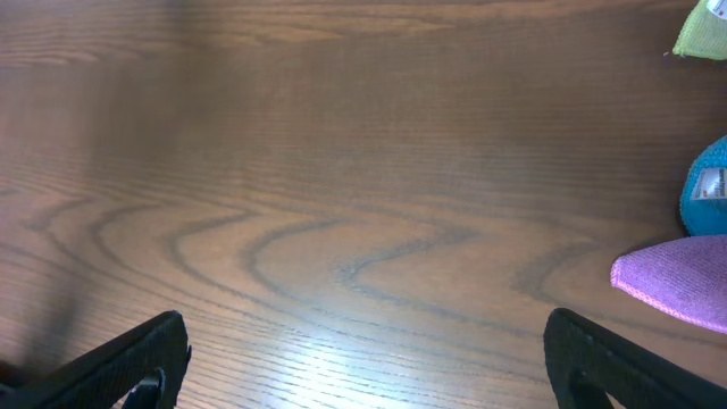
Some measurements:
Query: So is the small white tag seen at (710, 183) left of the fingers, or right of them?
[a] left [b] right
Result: b
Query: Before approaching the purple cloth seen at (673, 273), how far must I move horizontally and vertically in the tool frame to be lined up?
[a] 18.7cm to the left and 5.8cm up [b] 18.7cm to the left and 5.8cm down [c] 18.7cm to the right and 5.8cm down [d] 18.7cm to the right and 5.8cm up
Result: c
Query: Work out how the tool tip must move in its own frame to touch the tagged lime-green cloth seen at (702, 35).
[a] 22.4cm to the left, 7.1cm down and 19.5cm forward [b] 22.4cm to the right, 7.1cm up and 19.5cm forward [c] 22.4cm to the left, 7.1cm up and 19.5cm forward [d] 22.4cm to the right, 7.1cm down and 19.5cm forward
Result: b
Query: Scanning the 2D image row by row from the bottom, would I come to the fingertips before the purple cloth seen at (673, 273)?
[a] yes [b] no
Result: a
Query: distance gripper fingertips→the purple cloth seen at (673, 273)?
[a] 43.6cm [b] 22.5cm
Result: b
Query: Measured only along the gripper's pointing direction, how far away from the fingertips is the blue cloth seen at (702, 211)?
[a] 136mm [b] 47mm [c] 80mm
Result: a
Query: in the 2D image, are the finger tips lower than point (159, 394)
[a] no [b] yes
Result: a
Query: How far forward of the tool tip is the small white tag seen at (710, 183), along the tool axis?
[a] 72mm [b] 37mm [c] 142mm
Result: c
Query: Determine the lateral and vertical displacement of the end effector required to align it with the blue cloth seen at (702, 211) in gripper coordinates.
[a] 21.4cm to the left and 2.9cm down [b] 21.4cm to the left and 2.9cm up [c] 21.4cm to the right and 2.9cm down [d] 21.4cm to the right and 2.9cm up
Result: c
